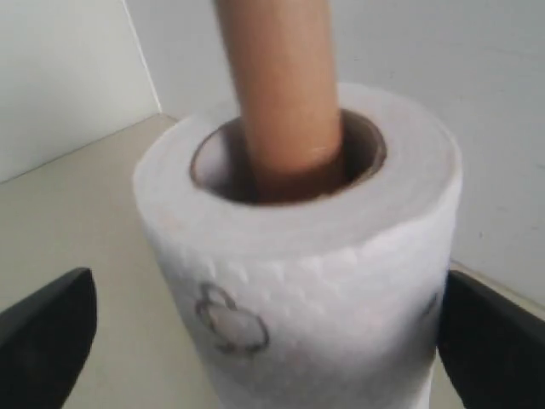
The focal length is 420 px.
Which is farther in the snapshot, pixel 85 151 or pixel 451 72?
pixel 85 151

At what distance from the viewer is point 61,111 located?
686mm

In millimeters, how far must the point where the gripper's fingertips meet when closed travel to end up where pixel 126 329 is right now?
329

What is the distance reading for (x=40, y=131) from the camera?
677 mm

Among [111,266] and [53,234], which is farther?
[53,234]

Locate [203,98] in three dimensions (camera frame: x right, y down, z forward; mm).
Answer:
(-107, -140, 667)

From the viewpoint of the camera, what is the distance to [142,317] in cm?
41.0

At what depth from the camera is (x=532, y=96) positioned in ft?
0.953

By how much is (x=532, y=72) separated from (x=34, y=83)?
65.0cm

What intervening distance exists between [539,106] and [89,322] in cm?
30.6

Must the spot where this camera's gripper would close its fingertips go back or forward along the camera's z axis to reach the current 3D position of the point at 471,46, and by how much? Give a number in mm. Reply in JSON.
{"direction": "forward", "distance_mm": 185}

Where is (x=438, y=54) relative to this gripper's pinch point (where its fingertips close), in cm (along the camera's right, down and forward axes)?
(13.0, -13.4, 20.7)

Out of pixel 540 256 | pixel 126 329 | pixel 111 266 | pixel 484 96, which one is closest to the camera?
pixel 484 96

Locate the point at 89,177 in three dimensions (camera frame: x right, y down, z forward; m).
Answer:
(-0.276, -0.014, 0.642)

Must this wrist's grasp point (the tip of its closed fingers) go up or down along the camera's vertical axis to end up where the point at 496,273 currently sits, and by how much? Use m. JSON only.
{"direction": "down", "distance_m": 0.048}

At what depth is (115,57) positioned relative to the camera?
2.317 feet

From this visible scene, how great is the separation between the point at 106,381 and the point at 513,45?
405mm

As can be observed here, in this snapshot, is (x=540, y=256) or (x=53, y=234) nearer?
(x=540, y=256)

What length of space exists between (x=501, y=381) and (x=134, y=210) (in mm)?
517

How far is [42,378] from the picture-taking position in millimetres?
93

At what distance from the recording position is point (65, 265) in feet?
1.594

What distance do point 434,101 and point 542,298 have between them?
0.639 ft

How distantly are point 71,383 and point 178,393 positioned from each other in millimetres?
266

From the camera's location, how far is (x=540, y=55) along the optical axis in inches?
10.76

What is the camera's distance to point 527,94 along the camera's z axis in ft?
0.959

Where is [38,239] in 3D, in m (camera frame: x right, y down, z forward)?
(-0.292, 0.067, 0.533)

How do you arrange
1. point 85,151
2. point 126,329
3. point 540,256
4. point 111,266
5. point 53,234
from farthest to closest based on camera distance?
point 85,151 > point 53,234 > point 111,266 > point 126,329 > point 540,256
